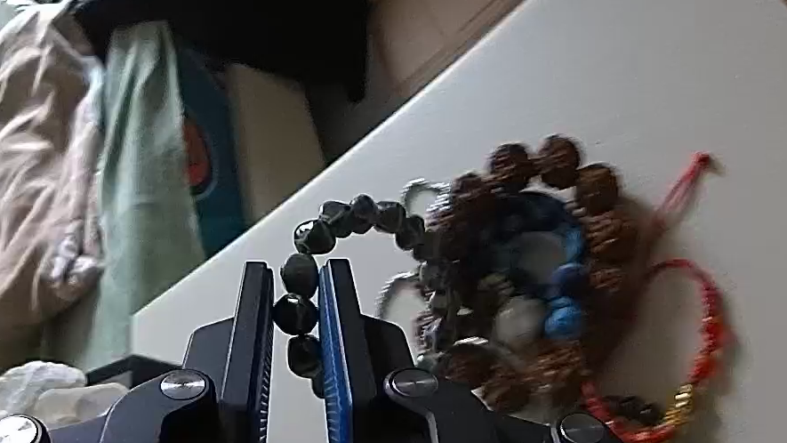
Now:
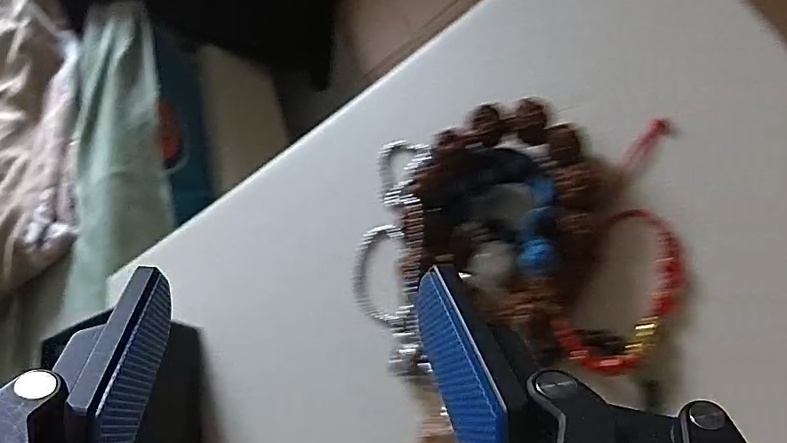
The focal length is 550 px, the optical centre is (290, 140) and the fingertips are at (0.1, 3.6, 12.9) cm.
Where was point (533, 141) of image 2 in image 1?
[560, 185]
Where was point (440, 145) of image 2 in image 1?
[458, 193]
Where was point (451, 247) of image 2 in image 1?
[473, 302]
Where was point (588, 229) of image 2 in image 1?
[621, 285]
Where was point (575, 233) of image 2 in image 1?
[607, 290]
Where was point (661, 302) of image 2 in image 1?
[702, 366]
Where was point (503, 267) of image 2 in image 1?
[528, 326]
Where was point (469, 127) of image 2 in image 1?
[489, 171]
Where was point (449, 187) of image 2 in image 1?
[469, 236]
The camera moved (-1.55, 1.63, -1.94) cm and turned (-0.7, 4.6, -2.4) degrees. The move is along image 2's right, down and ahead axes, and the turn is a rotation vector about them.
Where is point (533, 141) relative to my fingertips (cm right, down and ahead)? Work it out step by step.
Same point in image 1: (560, 185)
Lens distortion: too large to triangulate
Depth ≈ 19.7 cm
Right of the camera ≈ 9.3 cm
Down from the camera ≈ 0.1 cm
From the fingertips = (right, down, depth) − fingertips = (9.3, 0.1, 19.7) − (0.1, 3.6, 12.9) = (9.2, -3.5, 6.8) cm
Would closing now pinch that exact spot? no
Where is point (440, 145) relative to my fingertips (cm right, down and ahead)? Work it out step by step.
Same point in image 1: (458, 193)
Lens distortion: small
With the camera's turn undone = (458, 193) rotated by (0.7, -4.6, 2.4) degrees = (408, 191)
Shift in y = 191 − 145 = 46 px
Pixels from centre = 191 − 140 = 51 px
Depth = (focal length × move down − pixels from centre × move ahead) / shift = (550 × 1.63 − 51 × (-1.94)) / 46 = (896.5 − (-98.94)) / 46 = 995.44 / 46 = 21.6 cm
Right of the camera ≈ 6.1 cm
Down from the camera ≈ 0.2 cm
From the fingertips = (right, down, depth) − fingertips = (6.1, 0.2, 21.6) − (0.1, 3.6, 12.9) = (6.0, -3.4, 8.7) cm
Would closing now pinch that exact spot? no
